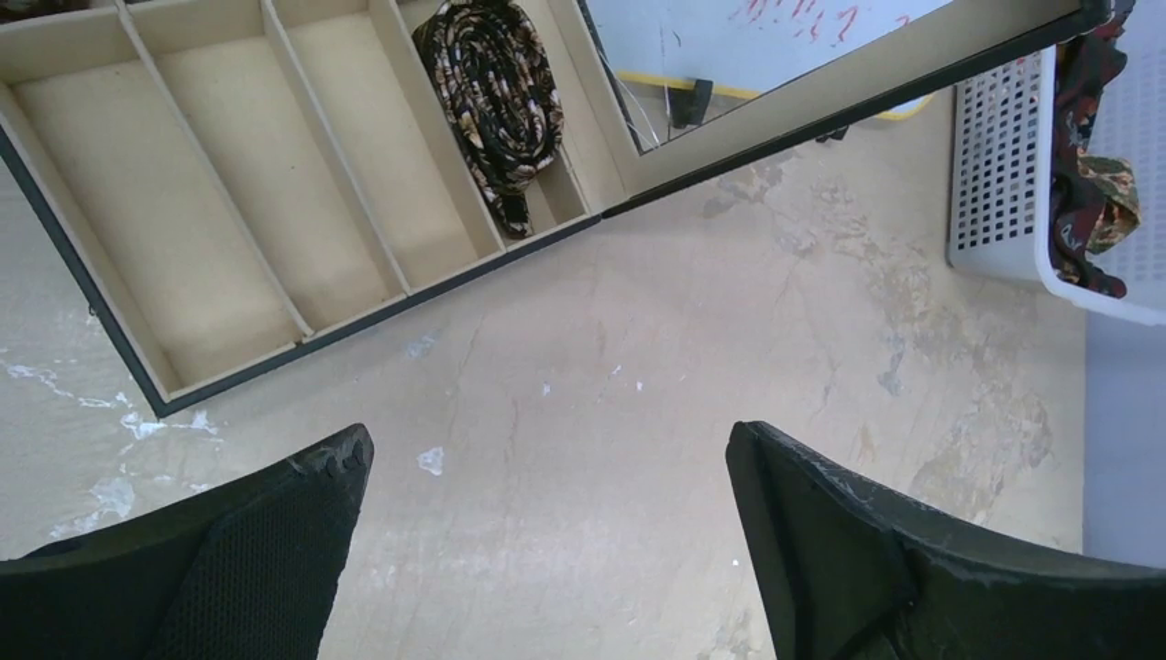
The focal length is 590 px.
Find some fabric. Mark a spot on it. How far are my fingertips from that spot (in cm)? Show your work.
Where the fingertips would meet: pixel (560, 435), depth ≈ 14.8 cm
Fabric: pixel (479, 44), depth ≈ 31.2 cm
Ahead = object depth − fingertip depth = 31.2 − 14.8 = 16.4 cm
Right of the fingertips ≈ -5.2 cm
Down from the fingertips ≈ -17.9 cm
Total distance = √(ahead² + right² + down²) = √(16.4² + (-5.2)² + (-17.9)²) = 24.8 cm
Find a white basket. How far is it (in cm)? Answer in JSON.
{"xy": [1001, 172], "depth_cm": 52.5}
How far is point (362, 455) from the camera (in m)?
0.141
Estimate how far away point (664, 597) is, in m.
0.429
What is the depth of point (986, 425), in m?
0.609
